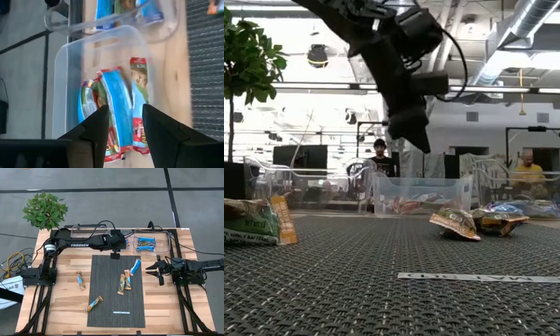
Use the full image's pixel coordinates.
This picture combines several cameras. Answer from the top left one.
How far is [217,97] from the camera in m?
0.177

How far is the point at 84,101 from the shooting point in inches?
8.99

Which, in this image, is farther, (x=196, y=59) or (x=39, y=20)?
(x=39, y=20)

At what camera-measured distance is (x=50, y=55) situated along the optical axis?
1.815m

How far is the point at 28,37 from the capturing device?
216.4cm

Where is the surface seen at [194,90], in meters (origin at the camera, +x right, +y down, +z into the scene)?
(0.106, 0.009, 0.192)

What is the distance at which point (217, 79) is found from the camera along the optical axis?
0.179 m

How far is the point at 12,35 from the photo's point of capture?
8.027ft

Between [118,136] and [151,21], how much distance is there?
16.9cm

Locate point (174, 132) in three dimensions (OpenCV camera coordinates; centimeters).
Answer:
(2.7, 2.1, 6.4)

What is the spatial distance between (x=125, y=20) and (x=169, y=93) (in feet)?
0.424

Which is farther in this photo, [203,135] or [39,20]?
[39,20]

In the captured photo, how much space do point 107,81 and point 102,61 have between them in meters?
0.060

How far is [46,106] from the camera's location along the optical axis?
1764 millimetres

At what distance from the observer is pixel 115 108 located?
220 mm

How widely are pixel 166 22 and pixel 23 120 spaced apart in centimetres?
226.4

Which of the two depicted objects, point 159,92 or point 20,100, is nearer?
point 159,92

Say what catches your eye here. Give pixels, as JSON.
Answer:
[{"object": "clear bin", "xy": [63, 51]}]
